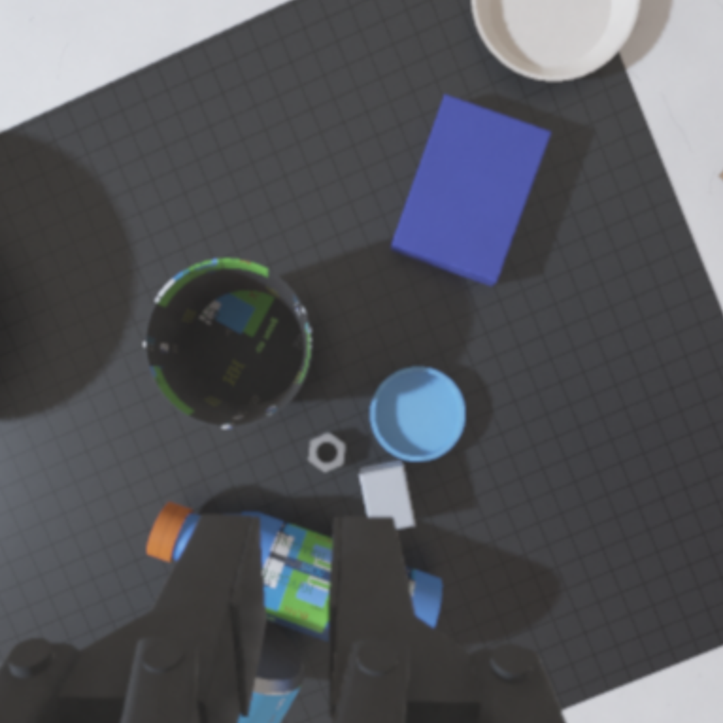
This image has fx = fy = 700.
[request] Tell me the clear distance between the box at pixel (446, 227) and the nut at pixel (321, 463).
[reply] About 10.8 centimeters
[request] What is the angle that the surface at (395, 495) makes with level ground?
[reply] About 1°
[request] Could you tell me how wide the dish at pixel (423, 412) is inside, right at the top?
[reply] About 4.8 centimeters
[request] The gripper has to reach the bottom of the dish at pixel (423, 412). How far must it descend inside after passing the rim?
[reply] About 0.9 centimeters
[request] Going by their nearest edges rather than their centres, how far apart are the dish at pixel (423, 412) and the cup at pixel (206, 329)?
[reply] About 4.2 centimeters
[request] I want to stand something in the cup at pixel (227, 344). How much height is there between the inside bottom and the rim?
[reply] About 5.5 centimeters
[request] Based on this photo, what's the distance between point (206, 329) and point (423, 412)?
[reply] About 13.2 centimeters
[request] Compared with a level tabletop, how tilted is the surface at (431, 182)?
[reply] About 0°
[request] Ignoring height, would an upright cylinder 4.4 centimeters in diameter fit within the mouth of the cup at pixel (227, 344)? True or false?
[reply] True
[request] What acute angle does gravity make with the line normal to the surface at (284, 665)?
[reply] About 90°
